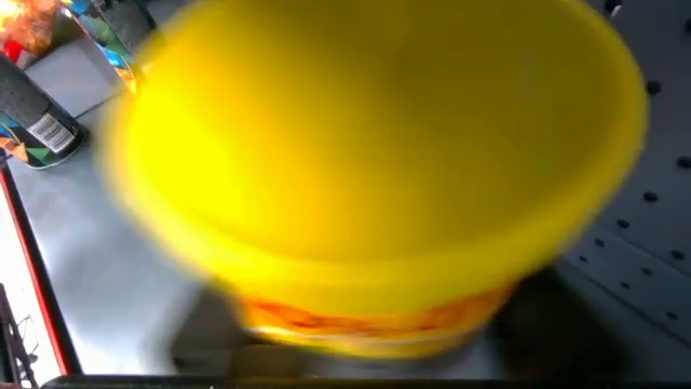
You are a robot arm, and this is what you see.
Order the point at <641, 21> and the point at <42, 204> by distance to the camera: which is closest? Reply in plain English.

The point at <641, 21>.

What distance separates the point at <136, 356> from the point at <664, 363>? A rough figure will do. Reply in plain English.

About 32 centimetres, straight-line.

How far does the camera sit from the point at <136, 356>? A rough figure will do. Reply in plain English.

It's about 24 centimetres away.

